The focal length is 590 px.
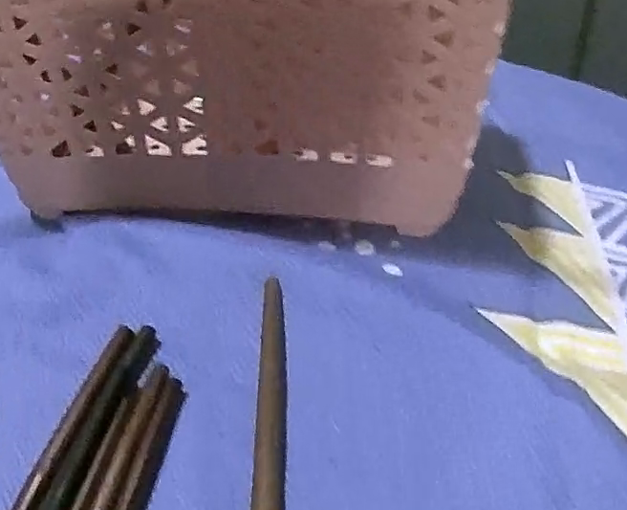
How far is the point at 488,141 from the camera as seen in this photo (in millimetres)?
248

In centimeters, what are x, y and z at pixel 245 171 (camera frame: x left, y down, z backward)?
(2.0, -2.6, -18.1)

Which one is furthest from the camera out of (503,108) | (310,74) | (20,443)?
(503,108)

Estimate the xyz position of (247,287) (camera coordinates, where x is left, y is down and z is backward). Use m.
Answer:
(0.019, 0.009, -0.171)

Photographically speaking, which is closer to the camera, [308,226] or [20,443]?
[20,443]

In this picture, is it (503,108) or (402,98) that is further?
(503,108)

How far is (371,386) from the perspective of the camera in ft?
0.487

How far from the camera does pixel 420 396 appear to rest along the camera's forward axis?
0.481 feet

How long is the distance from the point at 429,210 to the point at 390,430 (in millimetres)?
77

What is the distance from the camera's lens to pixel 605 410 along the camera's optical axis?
0.474 ft

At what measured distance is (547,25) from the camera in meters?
0.753

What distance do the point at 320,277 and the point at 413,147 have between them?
0.048 m

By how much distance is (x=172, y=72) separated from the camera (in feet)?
0.519

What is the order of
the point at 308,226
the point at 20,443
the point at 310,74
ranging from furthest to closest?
the point at 308,226
the point at 310,74
the point at 20,443

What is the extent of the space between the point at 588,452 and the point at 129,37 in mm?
163

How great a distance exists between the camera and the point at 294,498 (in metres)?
0.127

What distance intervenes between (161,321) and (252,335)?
2.7 centimetres

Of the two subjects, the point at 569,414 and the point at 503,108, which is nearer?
the point at 569,414

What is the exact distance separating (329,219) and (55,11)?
0.107m

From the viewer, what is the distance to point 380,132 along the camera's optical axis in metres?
0.169

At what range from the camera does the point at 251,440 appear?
13.7 centimetres

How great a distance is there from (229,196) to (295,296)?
4.2 cm

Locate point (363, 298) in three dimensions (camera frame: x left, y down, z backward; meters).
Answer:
(-0.014, 0.012, -0.170)
